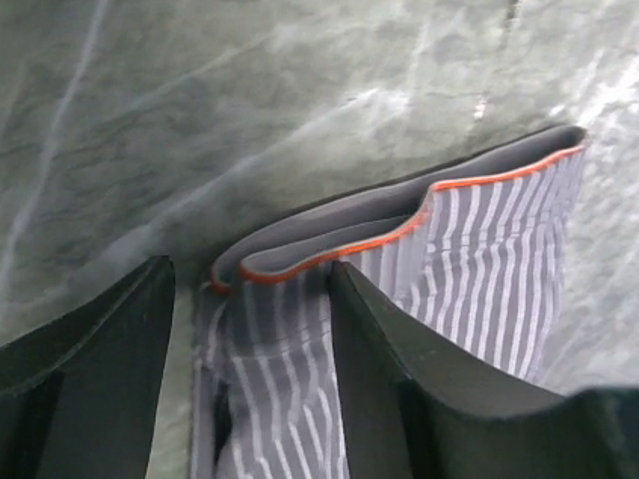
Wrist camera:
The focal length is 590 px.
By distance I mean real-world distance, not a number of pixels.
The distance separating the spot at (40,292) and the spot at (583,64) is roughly 7.7 inches.
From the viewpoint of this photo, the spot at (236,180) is 6.0 inches away.
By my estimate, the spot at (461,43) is 7.0 inches from the camera.
